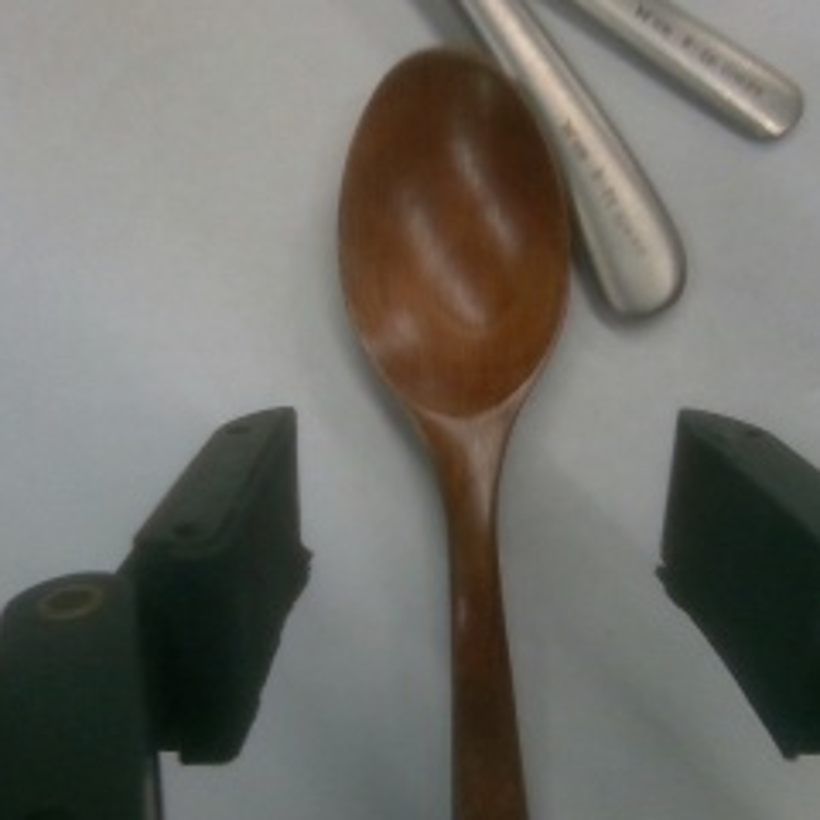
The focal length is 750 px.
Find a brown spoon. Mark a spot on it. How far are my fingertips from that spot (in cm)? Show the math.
Where the fingertips would meet: pixel (474, 454), depth ~ 11.2 cm
Brown spoon: pixel (456, 216), depth ~ 12.9 cm
Forward = object depth - fingertip depth = 12.9 - 11.2 = 1.7 cm
Right of the fingertips ~ -0.2 cm
Down from the fingertips ~ -4.0 cm
Straight-line distance = sqrt(forward**2 + right**2 + down**2) = sqrt(1.7**2 + (-0.2)**2 + (-4.0)**2) = 4.4 cm
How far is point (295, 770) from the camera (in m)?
0.14
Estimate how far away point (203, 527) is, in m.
0.07
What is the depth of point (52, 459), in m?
0.14
